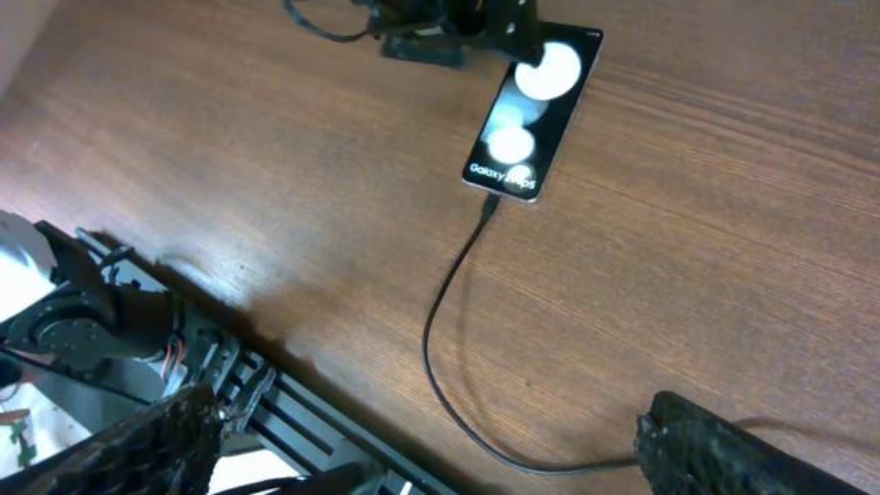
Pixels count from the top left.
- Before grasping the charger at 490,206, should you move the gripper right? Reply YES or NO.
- YES.
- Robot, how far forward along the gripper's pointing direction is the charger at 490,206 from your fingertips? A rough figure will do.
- The remaining forward travel before the fingers are even with the charger at 490,206 is 290 mm.
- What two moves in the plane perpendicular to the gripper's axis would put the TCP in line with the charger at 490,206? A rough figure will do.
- The sideways and vertical offset from the gripper's axis to the charger at 490,206 is 44 mm to the right and 57 mm down.
